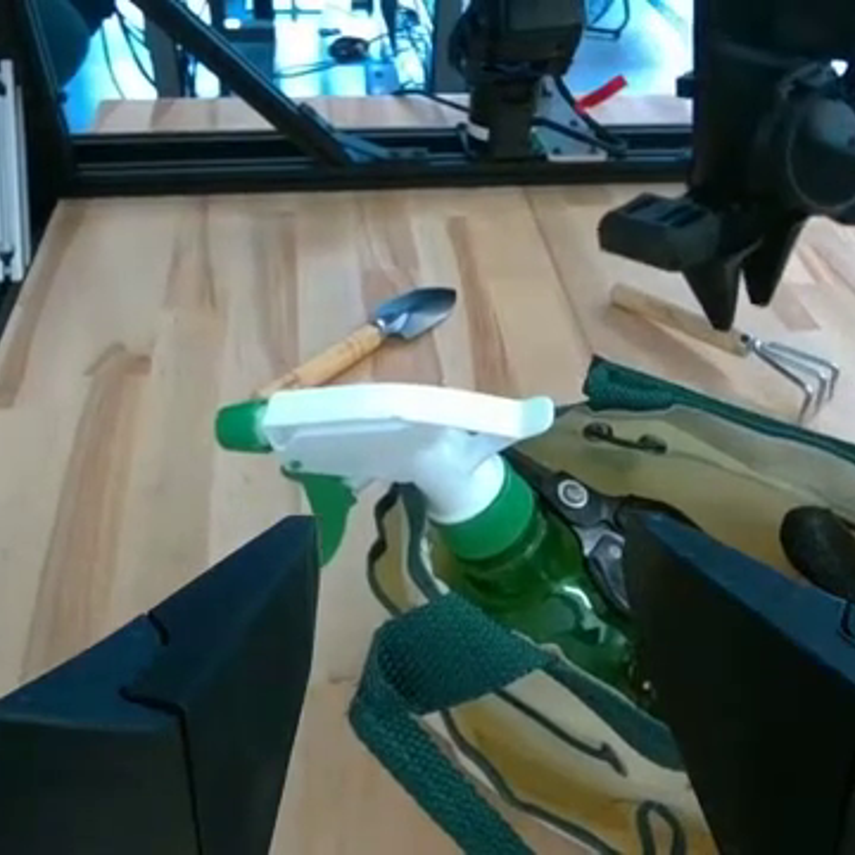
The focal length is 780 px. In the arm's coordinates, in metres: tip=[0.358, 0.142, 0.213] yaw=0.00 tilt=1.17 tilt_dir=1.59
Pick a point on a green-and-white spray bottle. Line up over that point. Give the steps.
Green-and-white spray bottle: pixel (419, 452)
Going straight down, the gripper lands at: (471, 802)
Gap right in the picture ≈ -0.011 m
Gap up in the picture ≈ 0.080 m
Picture right, in the arm's axes = (cos(yaw), sin(yaw)) = (cos(0.00), sin(0.00)) = (1.000, 0.000)
Picture up, in the arm's axes = (-sin(yaw), cos(yaw)) = (0.000, 1.000)
Move = gap right × picture right + gap up × picture up = -0.011 × (1.000, 0.000) + 0.080 × (0.000, 1.000) = (-0.011, 0.080) m
Target = tip + move = (0.358, 0.142) + (-0.011, 0.080) = (0.347, 0.222) m
Length of the move = √((-0.011)² + 0.080²) = 0.081 m
Lined up before the move (within 0.02 m)? 0.081 ≥ 0.02, so no
